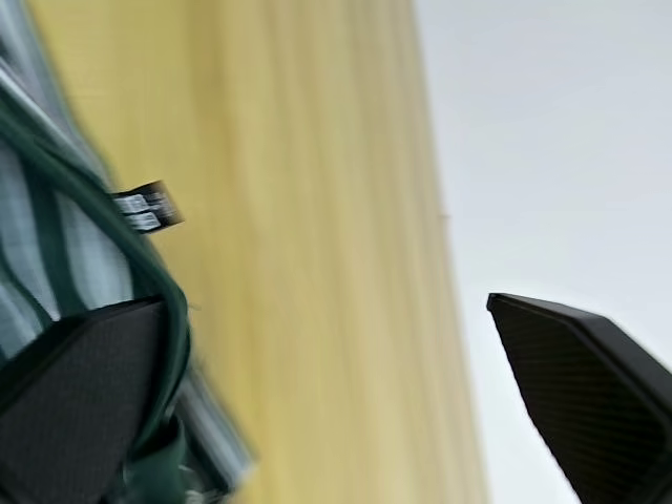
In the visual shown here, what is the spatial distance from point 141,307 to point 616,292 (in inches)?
23.26

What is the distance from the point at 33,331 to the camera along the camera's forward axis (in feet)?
0.35

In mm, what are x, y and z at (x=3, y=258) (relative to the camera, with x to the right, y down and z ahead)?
(-112, -4, 106)

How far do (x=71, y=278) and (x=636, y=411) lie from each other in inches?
5.87

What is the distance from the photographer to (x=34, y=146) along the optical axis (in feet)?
0.35

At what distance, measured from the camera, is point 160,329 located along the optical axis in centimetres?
8.1

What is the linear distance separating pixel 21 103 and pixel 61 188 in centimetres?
4.0

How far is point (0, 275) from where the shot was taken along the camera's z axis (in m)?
0.11

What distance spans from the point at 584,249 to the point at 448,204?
8.30 inches

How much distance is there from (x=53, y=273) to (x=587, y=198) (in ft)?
1.95

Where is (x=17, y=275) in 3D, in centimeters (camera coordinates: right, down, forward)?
(-10.8, 0.1, 10.6)

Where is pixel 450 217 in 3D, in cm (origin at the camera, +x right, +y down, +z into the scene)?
(20.4, -9.6, 56.7)

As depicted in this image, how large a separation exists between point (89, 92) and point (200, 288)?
100 millimetres

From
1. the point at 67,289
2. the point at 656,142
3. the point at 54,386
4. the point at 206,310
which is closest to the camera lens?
the point at 54,386

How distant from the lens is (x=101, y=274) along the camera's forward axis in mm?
114

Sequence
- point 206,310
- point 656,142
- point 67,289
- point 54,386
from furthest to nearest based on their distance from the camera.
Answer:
point 656,142 → point 206,310 → point 67,289 → point 54,386

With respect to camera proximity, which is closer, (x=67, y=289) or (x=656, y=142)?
(x=67, y=289)

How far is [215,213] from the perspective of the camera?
0.19m

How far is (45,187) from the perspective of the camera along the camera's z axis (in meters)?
0.11

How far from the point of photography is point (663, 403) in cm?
4.5

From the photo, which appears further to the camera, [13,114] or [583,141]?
[583,141]

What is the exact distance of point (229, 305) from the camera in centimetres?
18.8

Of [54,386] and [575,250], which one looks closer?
[54,386]
